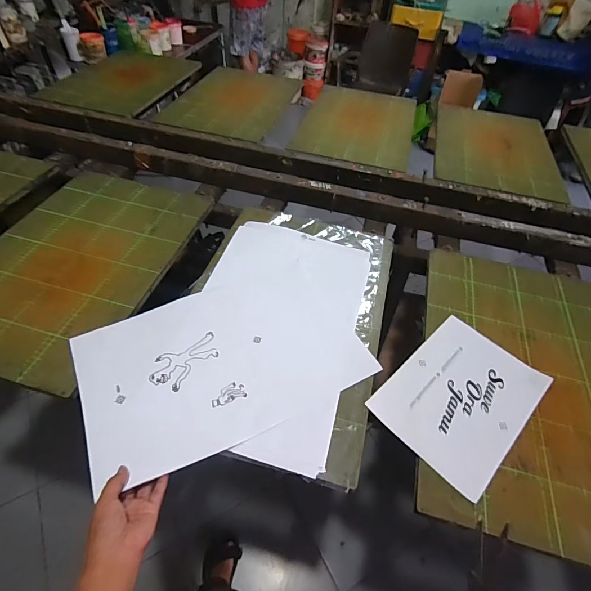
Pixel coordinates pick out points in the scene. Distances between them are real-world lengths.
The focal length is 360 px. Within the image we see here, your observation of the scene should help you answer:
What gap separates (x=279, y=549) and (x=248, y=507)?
0.557ft

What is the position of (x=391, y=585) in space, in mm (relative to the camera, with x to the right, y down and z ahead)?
(306, 923, 1147)

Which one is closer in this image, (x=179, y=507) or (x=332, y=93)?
(x=179, y=507)

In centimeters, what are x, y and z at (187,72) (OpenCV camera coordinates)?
(-44.7, -92.5, 149.3)

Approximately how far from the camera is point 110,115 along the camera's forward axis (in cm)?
116.0

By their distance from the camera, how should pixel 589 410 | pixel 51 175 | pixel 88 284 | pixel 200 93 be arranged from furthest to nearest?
pixel 200 93 → pixel 51 175 → pixel 88 284 → pixel 589 410

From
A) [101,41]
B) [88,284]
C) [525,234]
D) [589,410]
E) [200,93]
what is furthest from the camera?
[101,41]

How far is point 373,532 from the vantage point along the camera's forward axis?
1230mm

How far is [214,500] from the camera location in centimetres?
129.6

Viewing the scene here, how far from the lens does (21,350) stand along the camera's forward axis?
25.36 inches

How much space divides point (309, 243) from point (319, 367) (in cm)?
32.4

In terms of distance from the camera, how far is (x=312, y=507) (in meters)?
1.286

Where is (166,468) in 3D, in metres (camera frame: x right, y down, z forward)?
(-0.184, 0.247, 0.516)

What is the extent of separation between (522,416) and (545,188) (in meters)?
0.839

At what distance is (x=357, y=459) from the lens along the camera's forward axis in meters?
0.559

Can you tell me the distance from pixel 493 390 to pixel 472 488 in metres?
0.184

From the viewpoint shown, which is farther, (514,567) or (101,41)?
(101,41)

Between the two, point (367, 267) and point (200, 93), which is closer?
point (367, 267)

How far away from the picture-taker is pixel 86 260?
0.789 meters

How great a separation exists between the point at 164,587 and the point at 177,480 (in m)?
0.294

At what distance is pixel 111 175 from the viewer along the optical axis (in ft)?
3.352

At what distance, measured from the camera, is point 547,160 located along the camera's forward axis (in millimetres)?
1236

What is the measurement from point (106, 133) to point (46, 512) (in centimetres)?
130.9
